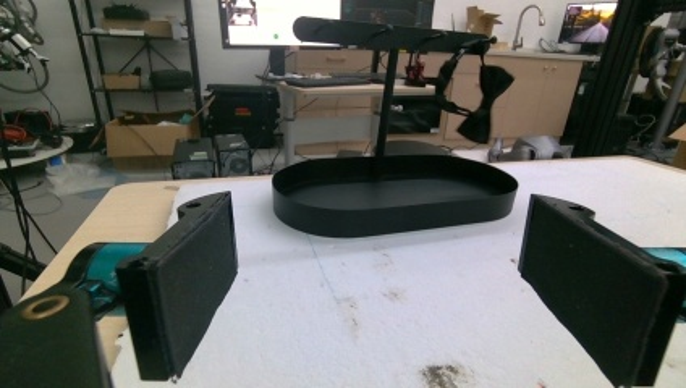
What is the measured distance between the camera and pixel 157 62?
9.441 feet

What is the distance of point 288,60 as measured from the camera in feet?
8.590

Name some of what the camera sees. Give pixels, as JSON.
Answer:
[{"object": "tray", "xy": [397, 198]}]

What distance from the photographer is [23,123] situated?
242.3 centimetres

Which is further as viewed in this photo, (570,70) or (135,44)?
(570,70)

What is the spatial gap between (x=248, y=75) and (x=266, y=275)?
3011 mm

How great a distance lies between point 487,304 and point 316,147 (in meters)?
2.080

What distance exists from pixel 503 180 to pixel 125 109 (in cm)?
315.7

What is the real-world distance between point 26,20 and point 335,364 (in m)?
3.227

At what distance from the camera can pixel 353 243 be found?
0.336 meters

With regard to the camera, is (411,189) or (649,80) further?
(649,80)

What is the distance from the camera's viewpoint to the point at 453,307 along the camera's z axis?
257mm

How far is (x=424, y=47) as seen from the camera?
1.366 feet

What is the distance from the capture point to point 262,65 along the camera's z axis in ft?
9.827

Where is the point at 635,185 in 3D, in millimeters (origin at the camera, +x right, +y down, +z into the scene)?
(441, -14, 526)

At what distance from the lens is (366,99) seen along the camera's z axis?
233.8 cm

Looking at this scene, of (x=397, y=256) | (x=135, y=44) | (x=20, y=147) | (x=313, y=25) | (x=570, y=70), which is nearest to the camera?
(x=397, y=256)

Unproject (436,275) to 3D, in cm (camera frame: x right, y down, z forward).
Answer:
(7.7, 6.8, 29.2)
